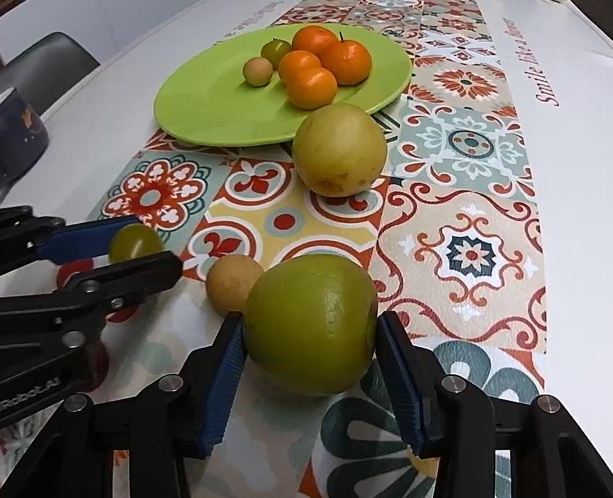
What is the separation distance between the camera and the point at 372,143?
15.5 cm

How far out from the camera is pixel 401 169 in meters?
0.19

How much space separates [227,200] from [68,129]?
0.28 m

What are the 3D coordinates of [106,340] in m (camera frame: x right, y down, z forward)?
(-0.107, 0.050, 0.153)

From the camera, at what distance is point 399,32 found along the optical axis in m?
0.32

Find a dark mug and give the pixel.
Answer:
[9, 137]

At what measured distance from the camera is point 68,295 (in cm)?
9.6

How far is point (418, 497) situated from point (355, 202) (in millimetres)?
149

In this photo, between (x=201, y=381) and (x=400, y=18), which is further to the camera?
(x=400, y=18)

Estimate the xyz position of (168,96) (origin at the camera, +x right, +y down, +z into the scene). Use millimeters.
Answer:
(-122, -132, 257)

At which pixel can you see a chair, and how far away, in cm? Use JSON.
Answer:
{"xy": [50, 57], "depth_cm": 38.5}

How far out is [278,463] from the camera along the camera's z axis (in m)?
0.11

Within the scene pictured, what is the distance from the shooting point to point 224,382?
87mm

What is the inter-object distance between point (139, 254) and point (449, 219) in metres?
0.15

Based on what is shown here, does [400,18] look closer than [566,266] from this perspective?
No

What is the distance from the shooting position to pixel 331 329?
0.291 ft

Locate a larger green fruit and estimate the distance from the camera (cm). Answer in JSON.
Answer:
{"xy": [312, 325], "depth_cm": 8.9}

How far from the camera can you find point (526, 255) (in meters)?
0.15

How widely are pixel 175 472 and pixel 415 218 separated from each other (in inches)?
6.24

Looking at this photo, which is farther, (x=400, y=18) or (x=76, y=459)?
(x=400, y=18)
